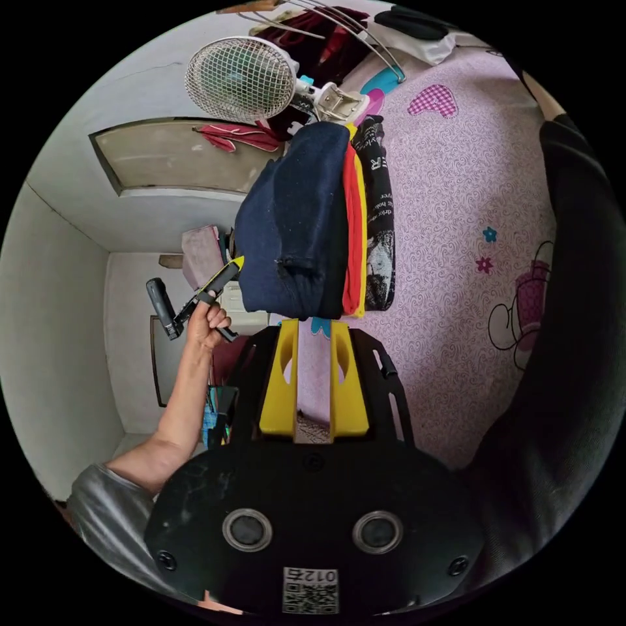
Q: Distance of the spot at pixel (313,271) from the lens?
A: 537 millimetres
